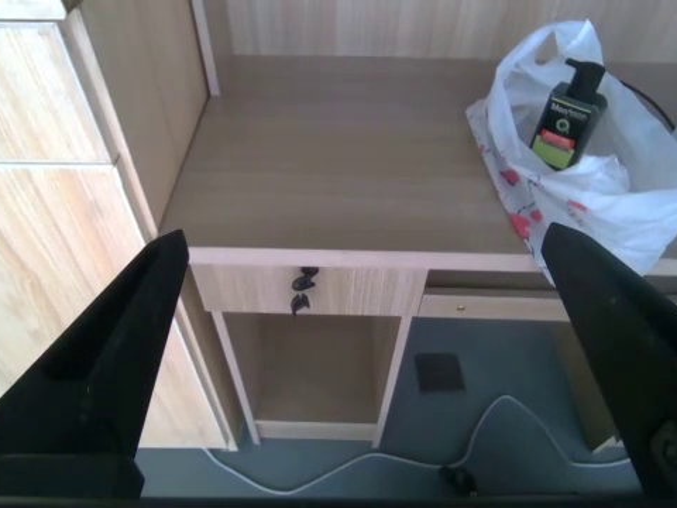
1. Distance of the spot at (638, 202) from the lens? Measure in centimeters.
41.6 centimeters
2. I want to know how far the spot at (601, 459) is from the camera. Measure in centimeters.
96.5 centimeters
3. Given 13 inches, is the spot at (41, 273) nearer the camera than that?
no
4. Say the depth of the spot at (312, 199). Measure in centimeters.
53.4 centimeters
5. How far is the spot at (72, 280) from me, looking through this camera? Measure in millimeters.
512 millimeters
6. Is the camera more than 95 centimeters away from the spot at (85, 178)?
no
